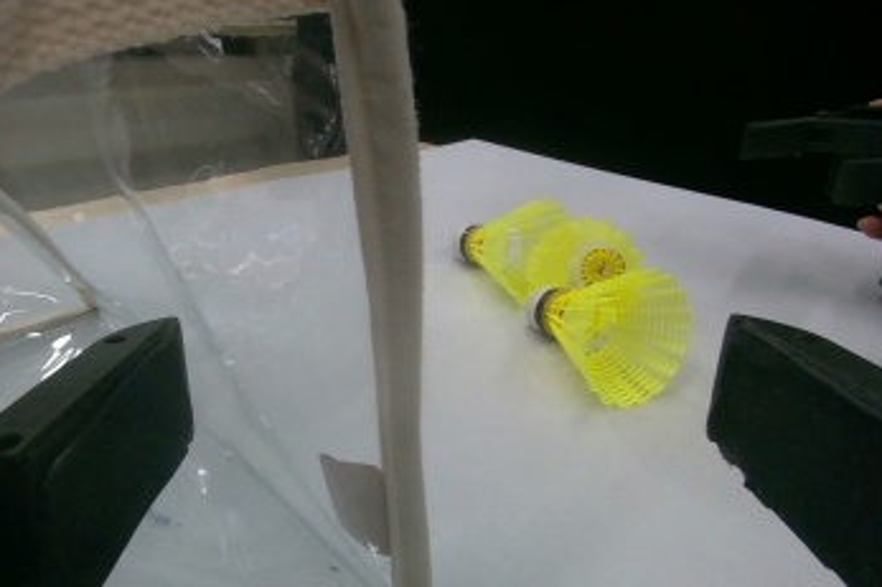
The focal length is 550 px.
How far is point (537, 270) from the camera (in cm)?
32.8
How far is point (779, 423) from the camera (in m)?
0.08
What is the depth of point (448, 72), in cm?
127.1
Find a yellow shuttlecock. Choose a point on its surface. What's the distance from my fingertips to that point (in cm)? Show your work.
Where the fingertips would meet: pixel (439, 339), depth ≈ 11.4 cm
Yellow shuttlecock: pixel (618, 321), depth ≈ 28.7 cm
Forward = object depth − fingertip depth = 28.7 − 11.4 = 17.3 cm
Right of the fingertips ≈ 10.9 cm
Down from the fingertips ≈ 0.2 cm
Distance = √(forward² + right² + down²) = √(17.3² + 10.9² + 0.2²) = 20.4 cm
